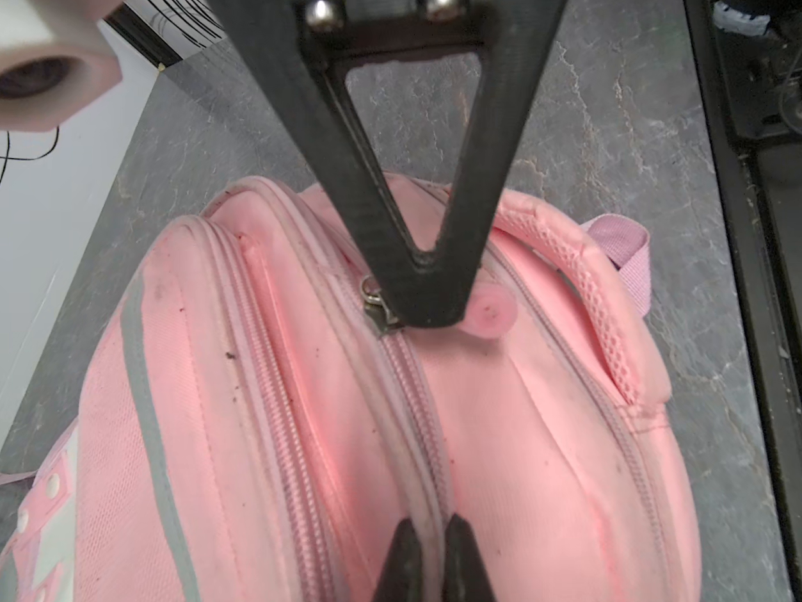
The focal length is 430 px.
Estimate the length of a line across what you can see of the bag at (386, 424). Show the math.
Physical size ≈ 21.3 cm
Edge pixels: (75, 424), (667, 424)
Size in the image = 667 - 75 = 592 px
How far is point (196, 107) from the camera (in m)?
0.581
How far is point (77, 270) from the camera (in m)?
0.556
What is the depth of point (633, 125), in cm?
28.5
